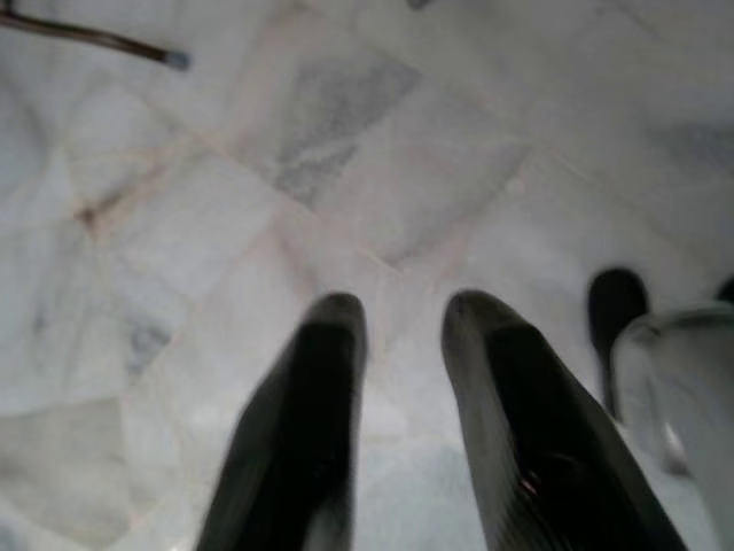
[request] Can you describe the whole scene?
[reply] The camera looks down at a whitish stone floor with grey and brownish veins, and two dark gripper fingers reach up from the bottom. A thin brown rod with a grey tip comes in at the top left. On the right there is a dark rounded shape next to a pale grey object that is cut off by the edge.
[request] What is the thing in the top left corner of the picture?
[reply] It is a thin, dark brown rod or tube with a greyish tip.
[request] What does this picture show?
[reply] Two dark gripper fingers point out over a pale marbled stone floor, with a few objects partly in view at the edges.
[request] How far do you reckon pixel (218, 149) is from the pale marbled floor at pixel (345, 150)?
[reply] 8.6 inches
